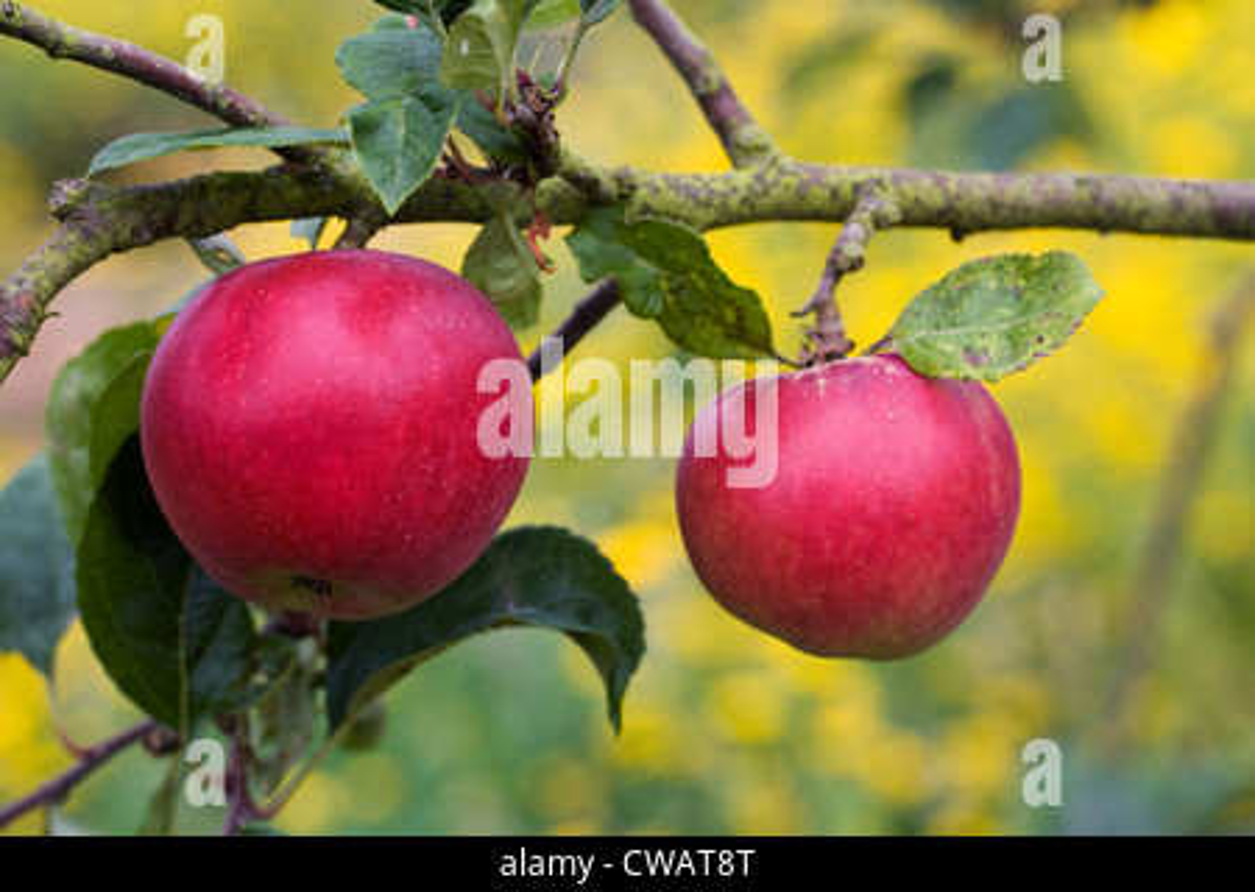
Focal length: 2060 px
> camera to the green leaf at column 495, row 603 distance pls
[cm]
46.1
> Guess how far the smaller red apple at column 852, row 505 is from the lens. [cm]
41.5
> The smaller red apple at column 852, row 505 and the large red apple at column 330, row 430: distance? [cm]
10.8
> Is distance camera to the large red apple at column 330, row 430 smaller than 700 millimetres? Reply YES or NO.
YES
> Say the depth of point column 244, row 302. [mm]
385
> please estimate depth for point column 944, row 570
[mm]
422
